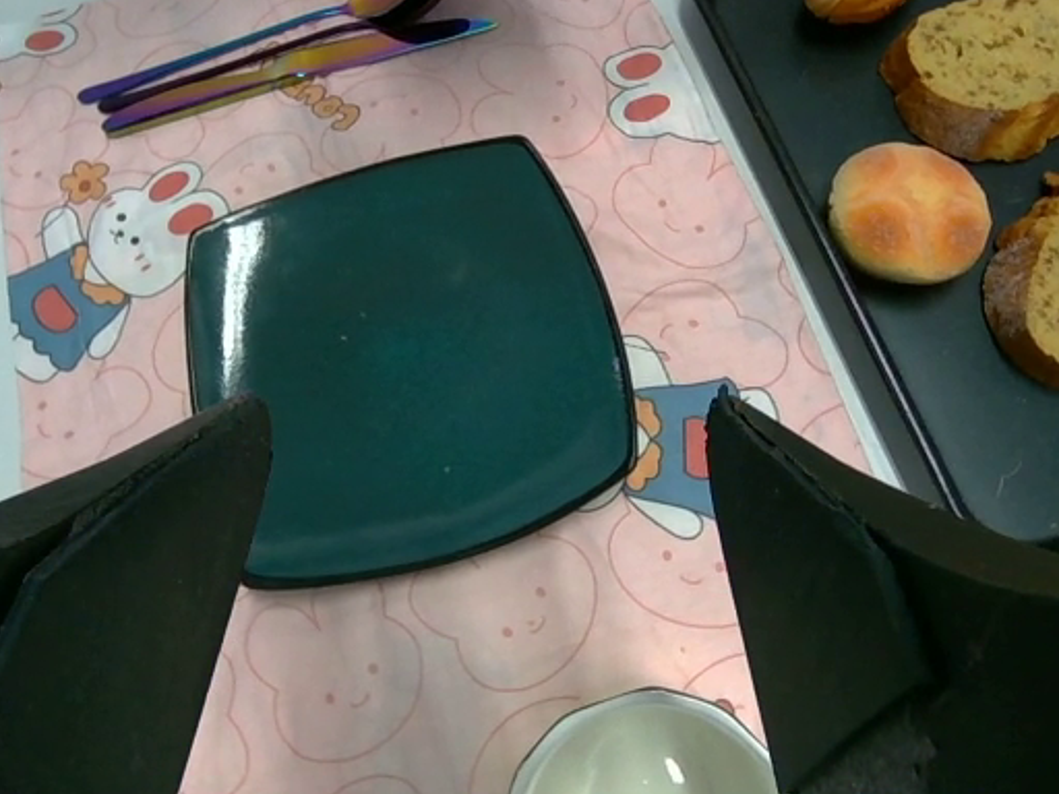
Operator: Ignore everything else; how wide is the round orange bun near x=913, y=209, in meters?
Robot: 0.067m or so.
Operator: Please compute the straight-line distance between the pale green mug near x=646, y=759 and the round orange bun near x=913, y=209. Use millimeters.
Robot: Somewhere around 242mm.
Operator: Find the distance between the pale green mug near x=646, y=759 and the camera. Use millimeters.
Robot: It's about 215mm away.
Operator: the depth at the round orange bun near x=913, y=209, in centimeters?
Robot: It's roughly 33.6cm from the lens.
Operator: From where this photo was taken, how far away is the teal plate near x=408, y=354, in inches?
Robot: Roughly 14.0in from the viewpoint.
